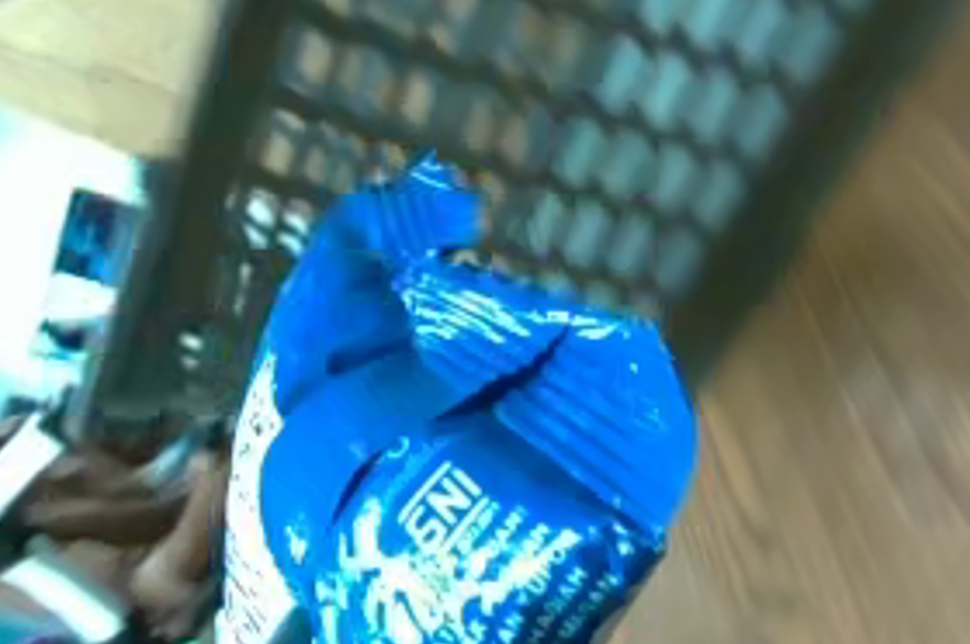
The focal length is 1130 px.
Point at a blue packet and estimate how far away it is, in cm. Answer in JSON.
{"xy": [462, 424], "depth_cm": 7.4}
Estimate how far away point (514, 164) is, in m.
0.467
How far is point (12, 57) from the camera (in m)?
0.980
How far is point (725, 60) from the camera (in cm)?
45.2
